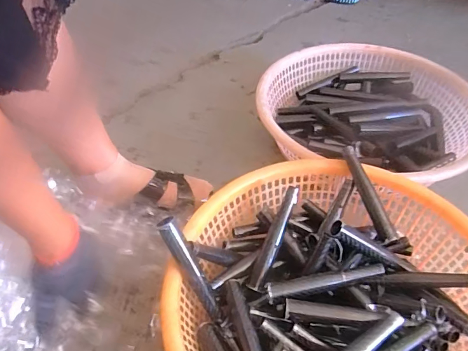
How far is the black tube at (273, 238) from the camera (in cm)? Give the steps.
Edges: (295, 186), (253, 290)
True size: about 15.2 cm
Size in the image = sqrt((295 - 253)^2 + (290 - 186)^2) = 112 px
Focal length: about 390 px
Depth = focal length * true size / size in the image = 390 * 15.2 / 112 = 52.9 cm
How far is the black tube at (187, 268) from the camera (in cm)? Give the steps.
Edges: (162, 219), (221, 319)
True size: about 14.1 cm
Size in the image = sqrt((221 - 162)^2 + (319 - 219)^2) = 116 px
Depth = focal length * true size / size in the image = 390 * 14.1 / 116 = 47.4 cm
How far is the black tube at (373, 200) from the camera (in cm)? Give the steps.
Edges: (343, 148), (390, 241)
True size: about 14.8 cm
Size in the image = sqrt((390 - 343)^2 + (241 - 148)^2) = 104 px
Depth = focal length * true size / size in the image = 390 * 14.8 / 104 = 55.5 cm
